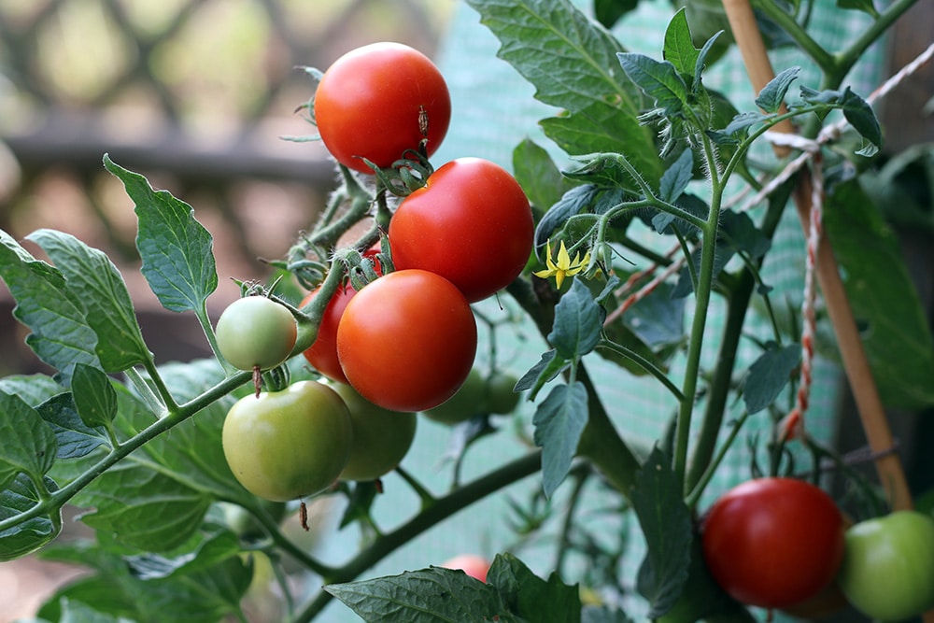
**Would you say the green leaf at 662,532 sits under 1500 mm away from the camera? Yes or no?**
yes

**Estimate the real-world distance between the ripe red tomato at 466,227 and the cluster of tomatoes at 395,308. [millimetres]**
45 mm

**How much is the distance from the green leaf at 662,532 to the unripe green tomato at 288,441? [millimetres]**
189 mm

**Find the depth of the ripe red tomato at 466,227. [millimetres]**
538 mm

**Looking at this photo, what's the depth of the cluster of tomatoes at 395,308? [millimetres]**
521 mm

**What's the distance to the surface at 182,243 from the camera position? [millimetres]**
550 mm

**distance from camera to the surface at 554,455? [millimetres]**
508 mm

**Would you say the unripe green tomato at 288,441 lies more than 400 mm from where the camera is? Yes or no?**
yes

